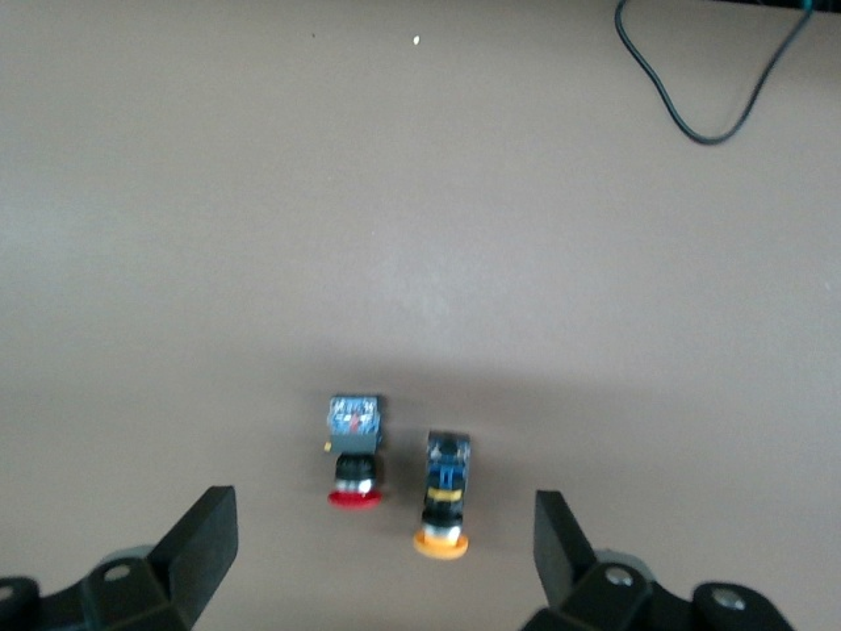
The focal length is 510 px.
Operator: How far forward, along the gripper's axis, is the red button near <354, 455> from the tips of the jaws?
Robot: 18.8 cm.
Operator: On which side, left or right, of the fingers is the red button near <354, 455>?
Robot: Left.
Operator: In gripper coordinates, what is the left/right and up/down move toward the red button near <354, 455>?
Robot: 3.6 cm to the left, then 5.9 cm down.
